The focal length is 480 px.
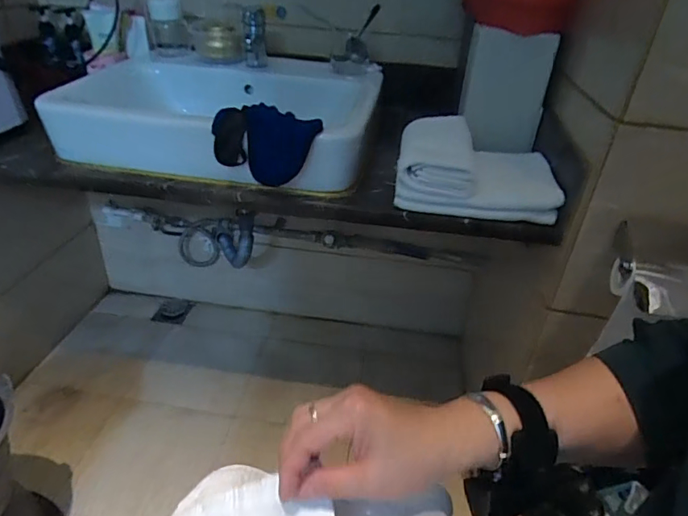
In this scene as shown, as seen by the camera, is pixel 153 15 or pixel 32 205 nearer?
pixel 153 15

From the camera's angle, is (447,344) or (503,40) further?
(447,344)

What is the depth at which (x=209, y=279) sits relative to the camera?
149.9 cm

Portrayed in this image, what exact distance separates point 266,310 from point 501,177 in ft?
3.236

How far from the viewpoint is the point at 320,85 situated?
3.306 ft

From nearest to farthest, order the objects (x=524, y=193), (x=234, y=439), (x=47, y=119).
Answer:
(x=524, y=193) < (x=47, y=119) < (x=234, y=439)

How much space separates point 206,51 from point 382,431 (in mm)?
932

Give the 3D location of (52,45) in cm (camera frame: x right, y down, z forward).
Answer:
(-67.6, -49.2, 111.6)

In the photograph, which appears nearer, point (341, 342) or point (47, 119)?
point (47, 119)

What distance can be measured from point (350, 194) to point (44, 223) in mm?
1036

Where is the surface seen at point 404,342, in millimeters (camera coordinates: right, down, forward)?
(189, 262, 1499)

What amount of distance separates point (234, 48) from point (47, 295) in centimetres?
91.9

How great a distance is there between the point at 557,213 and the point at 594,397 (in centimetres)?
41.1

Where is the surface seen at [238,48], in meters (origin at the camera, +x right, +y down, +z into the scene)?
(-0.213, -0.420, 0.967)

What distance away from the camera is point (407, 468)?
0.332 metres

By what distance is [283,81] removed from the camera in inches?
39.40

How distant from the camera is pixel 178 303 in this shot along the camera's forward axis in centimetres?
155.9

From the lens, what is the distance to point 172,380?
128.0cm

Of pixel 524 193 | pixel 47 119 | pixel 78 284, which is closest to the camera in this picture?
pixel 524 193

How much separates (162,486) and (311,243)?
0.677 meters

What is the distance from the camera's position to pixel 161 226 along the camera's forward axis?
4.653 ft

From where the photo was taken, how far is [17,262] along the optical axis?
130.1 centimetres

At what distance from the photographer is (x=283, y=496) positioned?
340 mm
